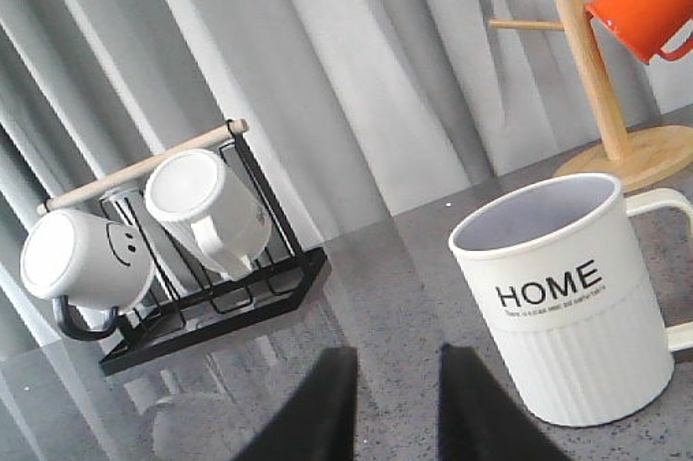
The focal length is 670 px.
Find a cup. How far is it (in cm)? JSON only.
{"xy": [576, 299], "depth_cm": 28.7}
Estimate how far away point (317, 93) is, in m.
0.80
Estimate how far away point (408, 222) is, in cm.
73.2
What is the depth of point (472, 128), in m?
0.78
